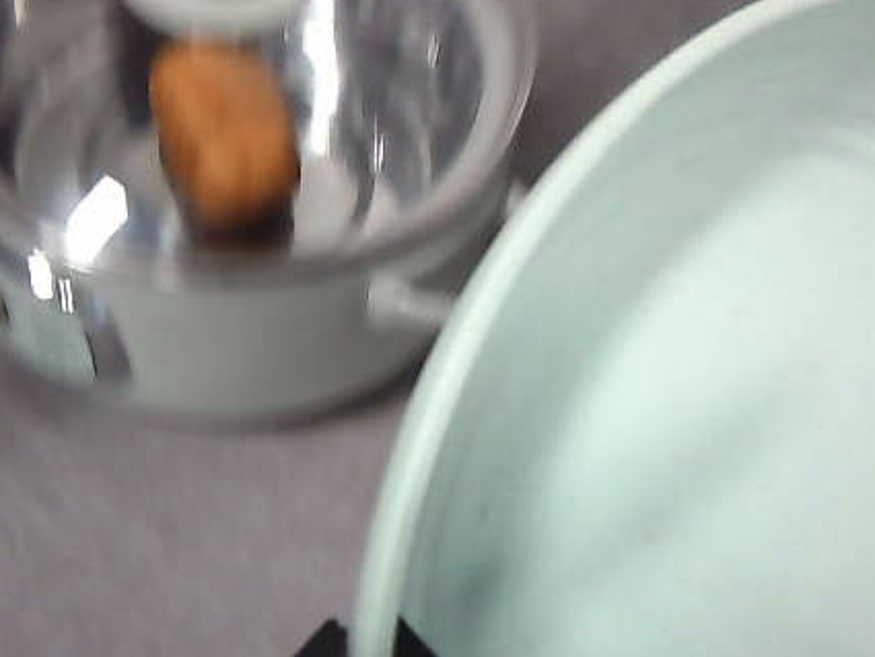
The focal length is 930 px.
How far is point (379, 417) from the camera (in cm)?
43.8
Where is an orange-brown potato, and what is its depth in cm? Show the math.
Pixel: (217, 99)
Edges: (162, 145), (291, 117)
Size in the image = sqrt((291 - 162)^2 + (145 - 117)^2) = 132 px
Actual size: about 5.6 cm
Distance from the camera = focal length * actual size / size in the image = 930 * 5.6 / 132 = 39.5 cm
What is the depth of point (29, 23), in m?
0.396
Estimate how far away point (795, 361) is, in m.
0.163
